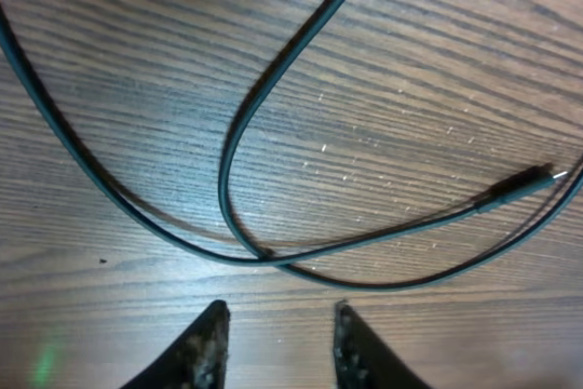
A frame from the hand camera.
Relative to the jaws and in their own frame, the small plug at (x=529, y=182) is 120 mm right, 3 mm up and 85 mm forward.
